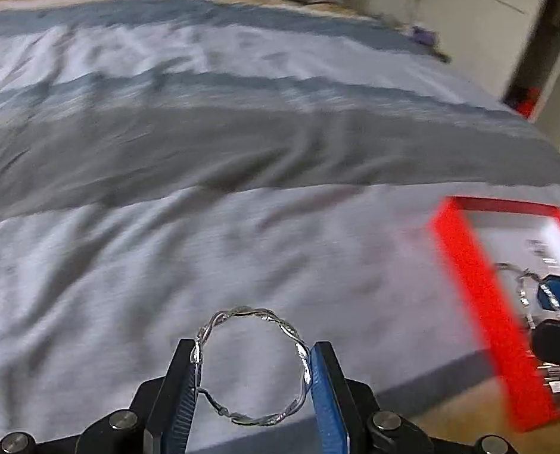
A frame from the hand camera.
Estimate the distance from the camera to the surface at (x=254, y=117). 39.0 cm
Tell me how far into the scene the surface at (x=88, y=416) sits, measured from the camera. 14.3 cm
I need to know which of the surface at (x=66, y=152) and the surface at (x=318, y=9) is farther from the camera. the surface at (x=318, y=9)
what's the real distance the surface at (x=531, y=85) to the surface at (x=79, y=387) 203.7 cm
What's the distance from my viewpoint to the surface at (x=401, y=313)? 23.9 cm
From this vantage point, how far off is the surface at (x=531, y=85)? 142.8 cm
dist the surface at (x=401, y=313) to the surface at (x=88, y=416)? 20.4 cm
Depth estimate for the surface at (x=79, y=387), please. 15.2 cm
